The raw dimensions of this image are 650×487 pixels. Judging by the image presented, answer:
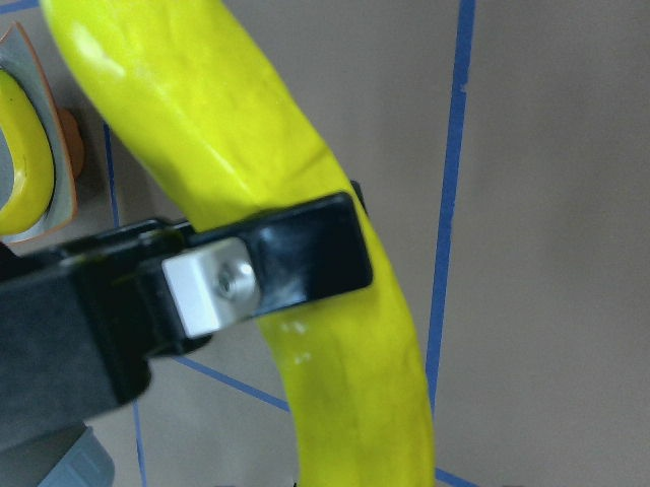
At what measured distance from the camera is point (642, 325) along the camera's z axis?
0.891 ft

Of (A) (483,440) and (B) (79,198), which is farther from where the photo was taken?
(B) (79,198)

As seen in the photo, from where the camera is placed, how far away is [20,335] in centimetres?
8.2

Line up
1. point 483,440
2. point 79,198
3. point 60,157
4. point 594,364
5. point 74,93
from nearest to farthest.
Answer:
1. point 594,364
2. point 483,440
3. point 60,157
4. point 74,93
5. point 79,198

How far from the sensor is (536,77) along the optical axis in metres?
0.27

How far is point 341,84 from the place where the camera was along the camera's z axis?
347 mm

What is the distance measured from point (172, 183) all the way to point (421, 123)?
0.24 meters

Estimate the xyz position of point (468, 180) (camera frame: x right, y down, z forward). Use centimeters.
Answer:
(9.5, -4.1, 31.0)

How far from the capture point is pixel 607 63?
25.3 centimetres

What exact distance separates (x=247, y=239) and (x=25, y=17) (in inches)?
25.67

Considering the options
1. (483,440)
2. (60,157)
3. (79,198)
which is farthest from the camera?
(79,198)

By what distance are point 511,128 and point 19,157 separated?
0.49m

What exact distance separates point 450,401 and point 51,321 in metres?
0.33

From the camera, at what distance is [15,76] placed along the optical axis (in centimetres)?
51.5

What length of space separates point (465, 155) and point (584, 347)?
0.14 metres

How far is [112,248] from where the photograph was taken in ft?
0.32

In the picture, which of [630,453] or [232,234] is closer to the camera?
[232,234]

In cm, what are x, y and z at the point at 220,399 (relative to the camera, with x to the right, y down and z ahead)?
(-11.5, 17.3, 51.5)

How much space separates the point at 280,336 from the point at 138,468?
2.210 ft

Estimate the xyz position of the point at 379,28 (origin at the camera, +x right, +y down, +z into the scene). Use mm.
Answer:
(37, -146, 322)

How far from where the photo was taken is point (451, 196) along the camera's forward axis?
319mm

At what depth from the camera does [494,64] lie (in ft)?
0.94

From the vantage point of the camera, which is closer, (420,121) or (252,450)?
(420,121)
